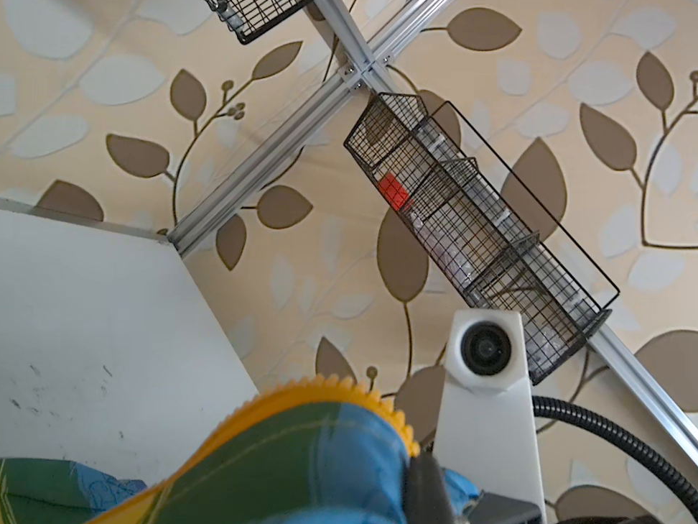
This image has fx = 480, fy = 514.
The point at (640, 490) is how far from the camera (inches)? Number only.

23.2

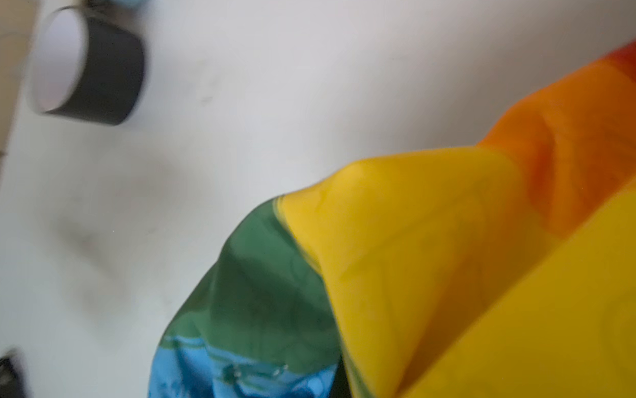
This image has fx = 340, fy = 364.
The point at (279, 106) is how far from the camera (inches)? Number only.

9.8

